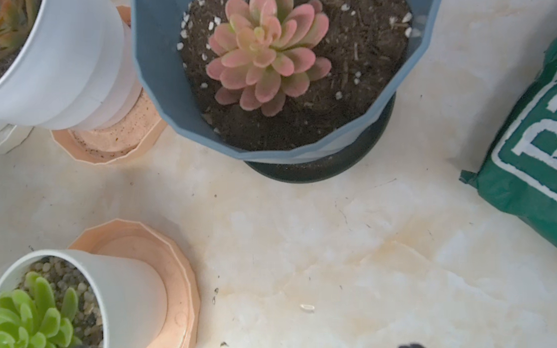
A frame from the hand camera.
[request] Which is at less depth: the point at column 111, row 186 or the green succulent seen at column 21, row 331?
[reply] The green succulent seen at column 21, row 331.
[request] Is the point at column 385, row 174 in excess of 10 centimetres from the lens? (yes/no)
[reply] Yes.
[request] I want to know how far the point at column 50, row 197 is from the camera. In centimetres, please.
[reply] Approximately 30.0 centimetres.
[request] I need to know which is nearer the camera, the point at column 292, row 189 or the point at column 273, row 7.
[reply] The point at column 273, row 7.
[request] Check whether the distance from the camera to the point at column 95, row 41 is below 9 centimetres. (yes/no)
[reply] No.
